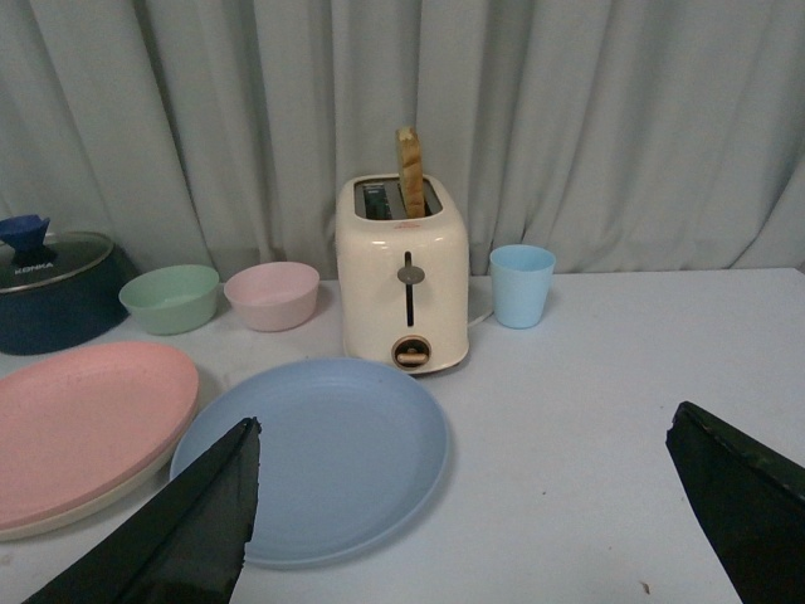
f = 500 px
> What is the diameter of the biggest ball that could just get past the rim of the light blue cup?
80 mm
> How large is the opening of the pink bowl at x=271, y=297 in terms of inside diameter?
114 mm
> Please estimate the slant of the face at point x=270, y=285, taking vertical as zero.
37 deg
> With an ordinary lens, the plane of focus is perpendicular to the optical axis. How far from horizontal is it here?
60 deg
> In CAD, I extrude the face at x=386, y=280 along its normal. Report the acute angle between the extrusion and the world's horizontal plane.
4 deg
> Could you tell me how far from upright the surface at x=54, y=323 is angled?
5 deg
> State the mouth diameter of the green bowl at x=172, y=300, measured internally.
109 mm
